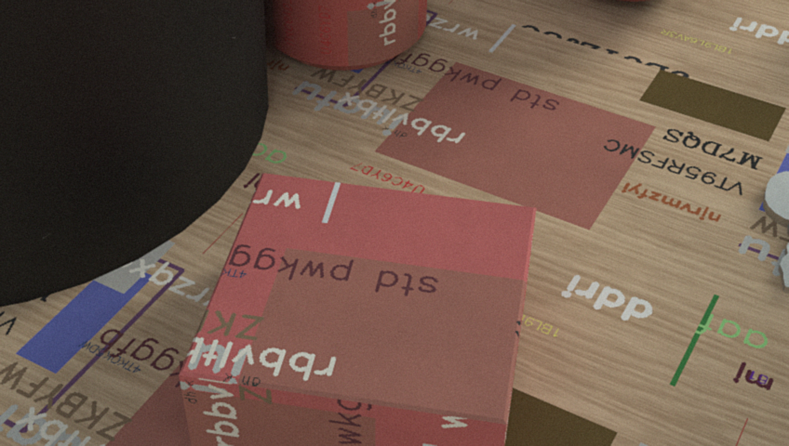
> The surface at (729,55) closer than the box at (361,321)?
A) Yes
B) No
B
> The surface at (483,224) closer than the surface at (478,151)?
A) Yes
B) No
A
> The surface at (17,74) closer than the surface at (31,277)?
A) Yes
B) No
A
> Guess how far the surface at (218,221) is from the lens.
A) 357 mm
B) 856 mm
C) 231 mm
D) 553 mm
A
> How far back from the lens is the surface at (217,71)?
A) 336 mm
B) 526 mm
A
> Estimate, in the real 3D scene, the distance from the box at (361,321) to the surface at (478,151).
A) 204 mm
B) 114 mm
B
